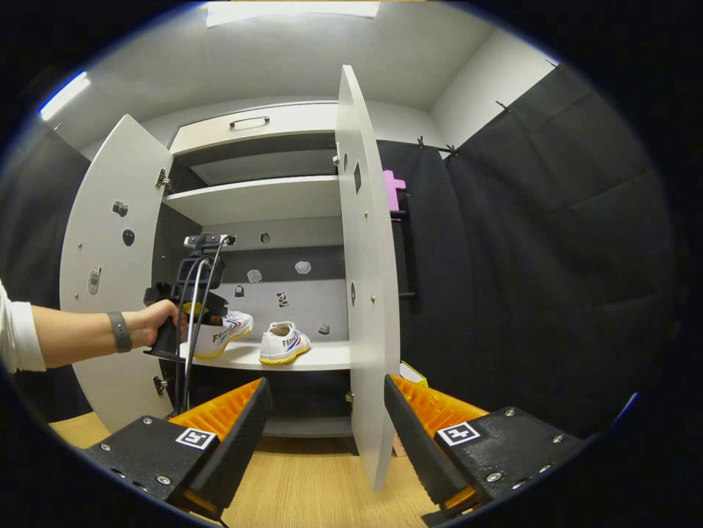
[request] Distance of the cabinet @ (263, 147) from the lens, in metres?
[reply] I'd estimate 0.571 m.
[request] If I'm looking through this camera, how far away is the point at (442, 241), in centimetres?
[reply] Somewhere near 103.6 cm.
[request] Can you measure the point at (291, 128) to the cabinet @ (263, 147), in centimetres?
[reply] 10.7 cm or so.
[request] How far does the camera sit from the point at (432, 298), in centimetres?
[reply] About 97.2 cm.
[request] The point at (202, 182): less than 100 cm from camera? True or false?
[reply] True
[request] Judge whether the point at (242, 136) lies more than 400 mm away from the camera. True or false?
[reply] True
